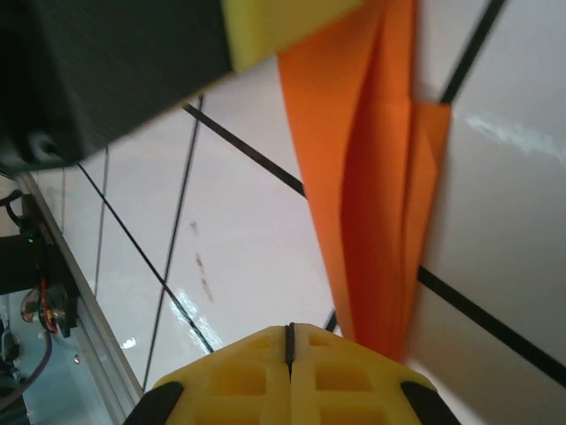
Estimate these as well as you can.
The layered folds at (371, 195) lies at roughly 4 in from the camera.
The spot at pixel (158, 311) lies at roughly 8 in from the camera.
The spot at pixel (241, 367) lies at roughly 3 in from the camera.
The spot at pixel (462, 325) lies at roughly 3 in from the camera.
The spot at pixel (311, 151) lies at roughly 4 in from the camera.
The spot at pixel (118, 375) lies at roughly 11 in from the camera.
